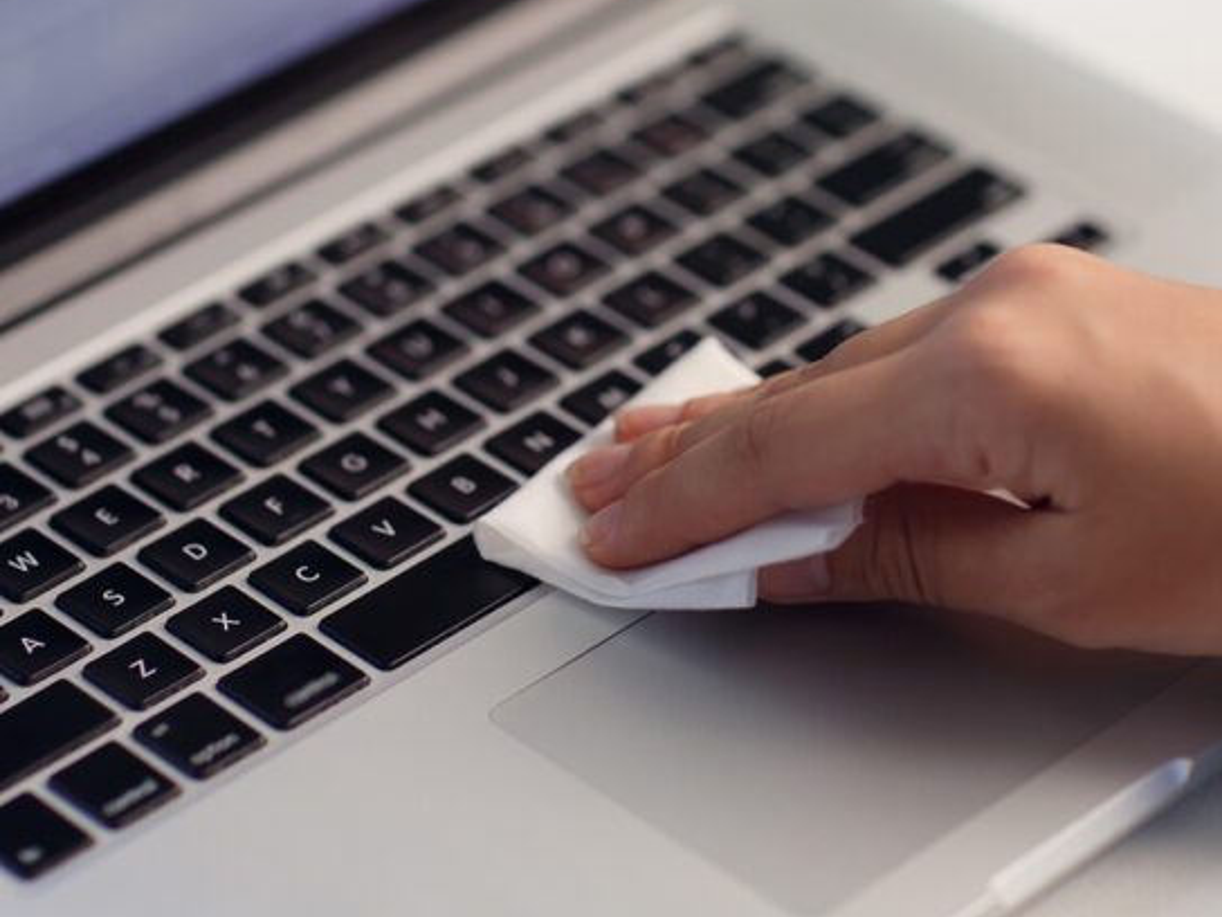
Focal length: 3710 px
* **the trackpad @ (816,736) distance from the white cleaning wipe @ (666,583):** 4 centimeters
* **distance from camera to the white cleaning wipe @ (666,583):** 66 centimeters
